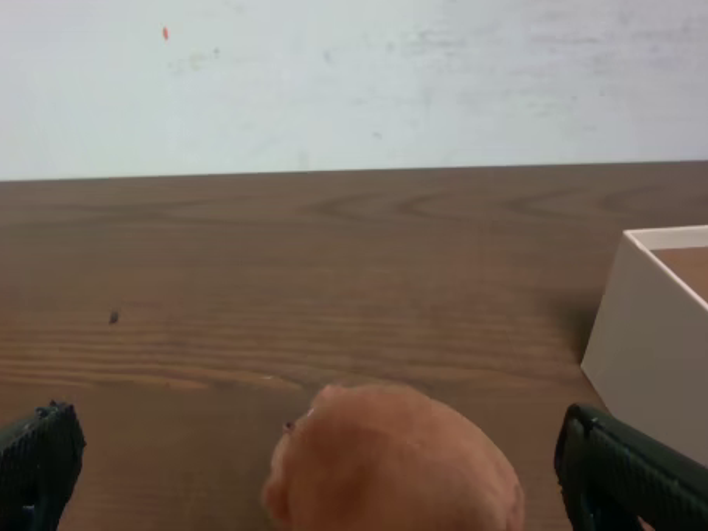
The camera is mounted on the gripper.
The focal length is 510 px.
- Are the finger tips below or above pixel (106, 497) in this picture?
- The finger tips appear above pixel (106, 497) in the picture.
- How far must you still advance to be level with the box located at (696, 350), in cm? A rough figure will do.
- 11 centimeters more.
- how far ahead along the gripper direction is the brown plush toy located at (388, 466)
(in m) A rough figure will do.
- Approx. 0.06 meters.
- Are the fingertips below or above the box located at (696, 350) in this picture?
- In the picture, the fingertips are below the box located at (696, 350).
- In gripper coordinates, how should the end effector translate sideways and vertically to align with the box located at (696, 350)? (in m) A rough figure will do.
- The in-plane displacement from the gripper axis to the box located at (696, 350) amounts to 0.18 meters right and 0.07 meters down.
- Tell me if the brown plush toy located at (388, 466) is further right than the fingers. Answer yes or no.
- Yes.
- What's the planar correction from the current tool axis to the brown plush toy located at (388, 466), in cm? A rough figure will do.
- It's 3 centimeters right and 8 centimeters down in the gripper's frame.
